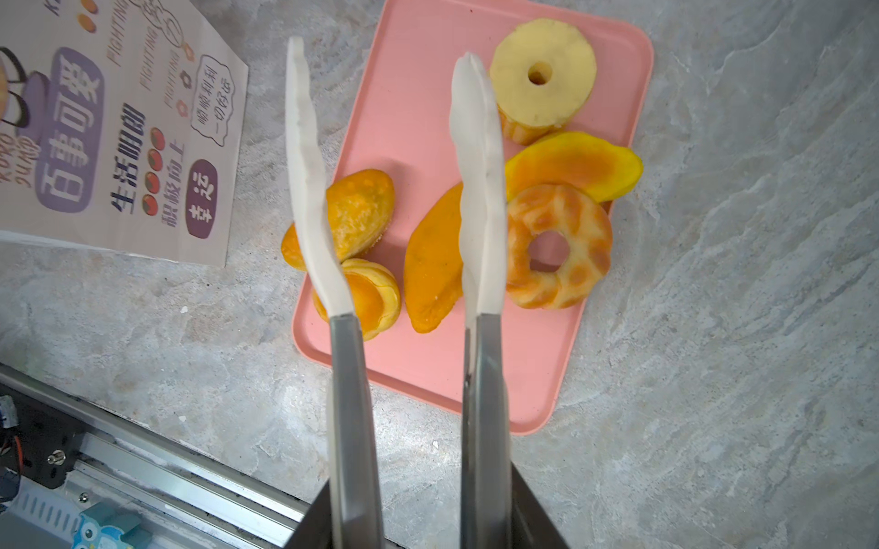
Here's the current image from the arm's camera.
How much approach distance remains between the fingertips and the tray @ (427, 371)? Reply in plain English. Answer: Around 0.183 m forward.
For this frame, decide whether the end effector is aligned with the tray @ (427, 371) to within 0.049 m. Answer: No
